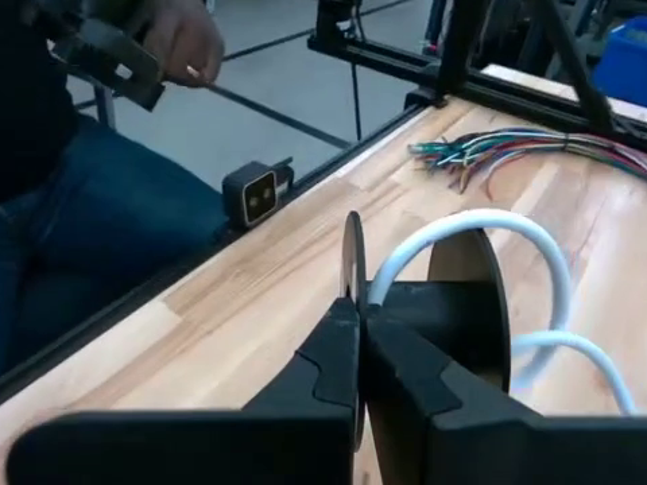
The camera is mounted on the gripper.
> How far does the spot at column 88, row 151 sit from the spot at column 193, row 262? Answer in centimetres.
roughly 46.7 cm
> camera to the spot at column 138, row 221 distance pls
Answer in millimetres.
roughly 706 mm
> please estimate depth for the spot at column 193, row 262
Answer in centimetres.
roughly 38.5 cm
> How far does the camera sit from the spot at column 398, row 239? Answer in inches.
roughly 16.7 in
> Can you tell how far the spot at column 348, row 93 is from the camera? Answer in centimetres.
roughly 244.0 cm
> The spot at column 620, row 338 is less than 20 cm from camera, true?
no
